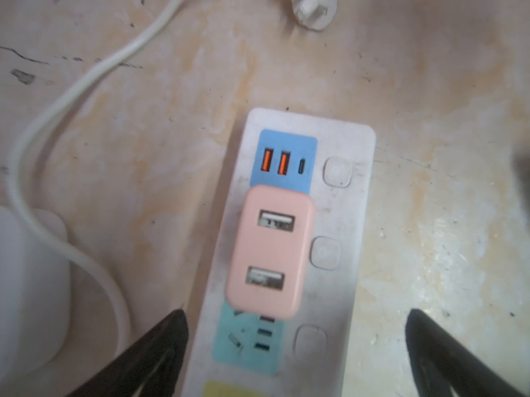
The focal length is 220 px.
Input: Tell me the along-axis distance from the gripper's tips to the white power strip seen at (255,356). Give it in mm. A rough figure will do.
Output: 5 millimeters.
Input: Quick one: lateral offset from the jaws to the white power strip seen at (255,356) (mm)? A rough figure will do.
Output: Left: 20 millimeters.
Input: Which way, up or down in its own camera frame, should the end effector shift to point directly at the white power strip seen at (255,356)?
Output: Down.
